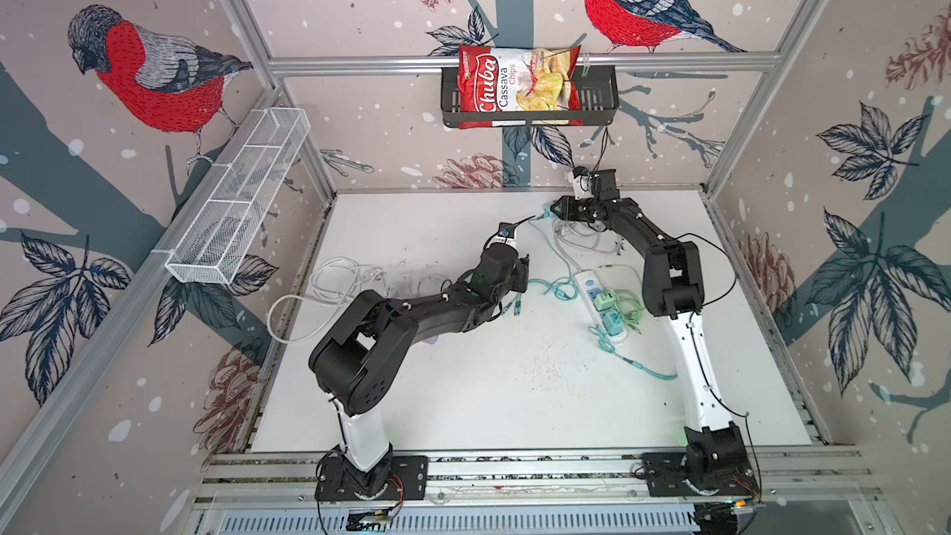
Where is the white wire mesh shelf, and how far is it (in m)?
(239, 194), 0.807 m
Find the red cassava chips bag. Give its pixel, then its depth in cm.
(490, 78), 90.7 cm
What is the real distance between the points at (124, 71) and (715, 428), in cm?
110.1
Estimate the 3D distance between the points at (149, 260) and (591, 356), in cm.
83.6
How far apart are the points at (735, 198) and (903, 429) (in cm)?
67.3
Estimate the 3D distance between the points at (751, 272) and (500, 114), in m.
0.807
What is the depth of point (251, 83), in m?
0.946
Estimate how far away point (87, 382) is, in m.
0.509
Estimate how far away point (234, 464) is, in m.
0.773
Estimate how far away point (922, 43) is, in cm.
63.8
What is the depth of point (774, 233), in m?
0.983
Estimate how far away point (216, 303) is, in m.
0.801
